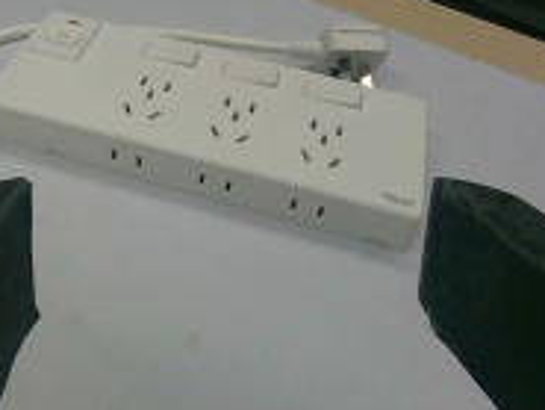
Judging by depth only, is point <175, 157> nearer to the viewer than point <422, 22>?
Yes.

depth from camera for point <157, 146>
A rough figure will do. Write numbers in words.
Two hundred ninety-two millimetres.

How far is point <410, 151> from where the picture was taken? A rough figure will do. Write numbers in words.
Three hundred twenty millimetres.

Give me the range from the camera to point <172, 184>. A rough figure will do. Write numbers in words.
Three hundred five millimetres.

